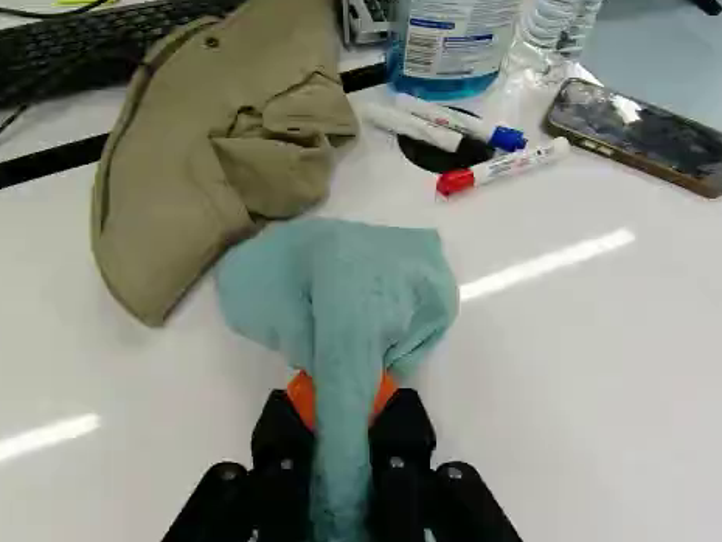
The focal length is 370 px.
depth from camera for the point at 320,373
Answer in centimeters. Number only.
12.2
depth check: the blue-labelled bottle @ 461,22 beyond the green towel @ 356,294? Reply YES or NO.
YES
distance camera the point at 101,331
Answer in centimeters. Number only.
24.7
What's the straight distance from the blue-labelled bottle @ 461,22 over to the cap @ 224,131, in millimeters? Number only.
215
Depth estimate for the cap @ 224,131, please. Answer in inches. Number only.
12.1
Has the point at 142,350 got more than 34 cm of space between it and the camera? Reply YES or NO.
NO
